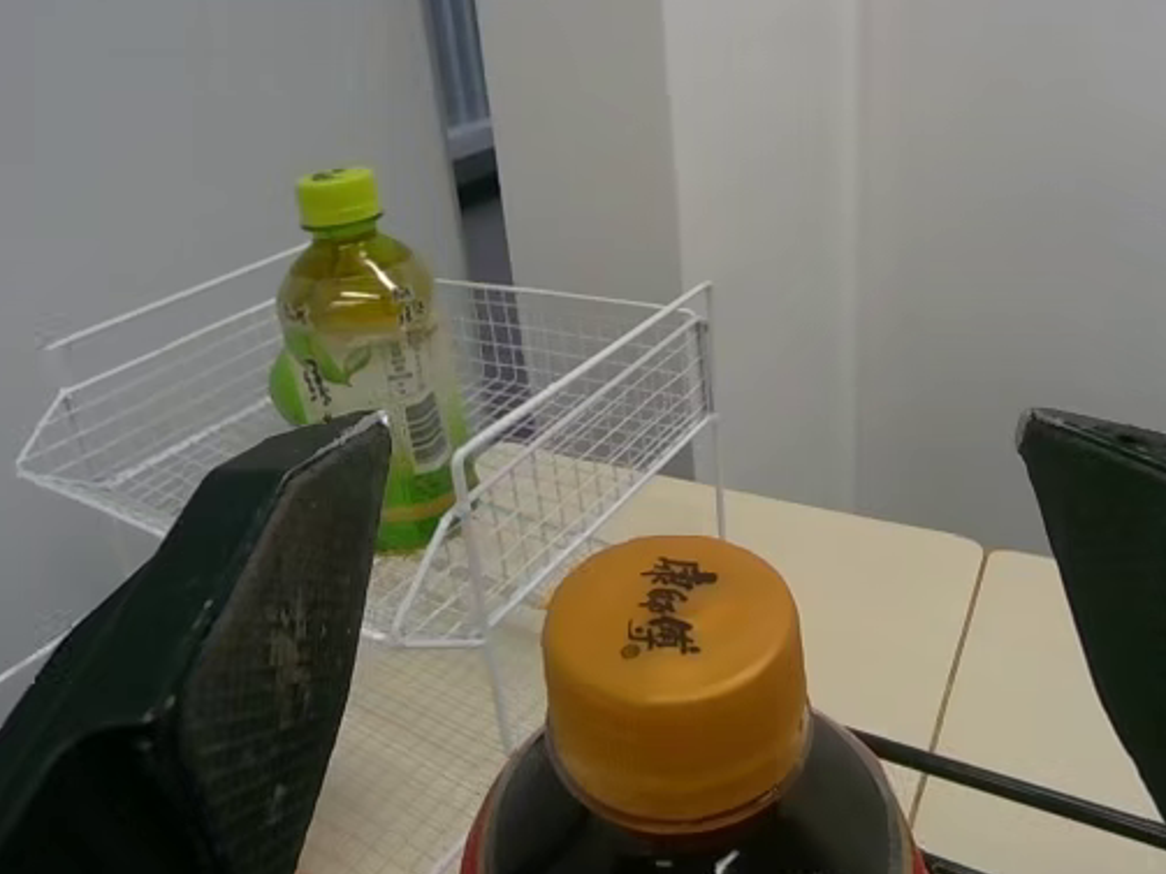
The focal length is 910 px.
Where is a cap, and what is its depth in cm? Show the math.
Pixel: (678, 698)
Edge pixels: (667, 535), (683, 832)
Size in the image = √((683 − 667)² + (832 − 535)²) = 297 px
True size ≈ 3.0 cm
Depth = focal length × true size ÷ size in the image = 910 × 3.0 ÷ 297 = 9.2 cm
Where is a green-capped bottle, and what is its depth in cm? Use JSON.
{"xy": [367, 344], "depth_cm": 33.2}
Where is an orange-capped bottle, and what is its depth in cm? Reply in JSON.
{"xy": [682, 777], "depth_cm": 8.6}
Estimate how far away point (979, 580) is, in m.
0.555
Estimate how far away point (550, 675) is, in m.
0.092
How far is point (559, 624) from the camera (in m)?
0.094
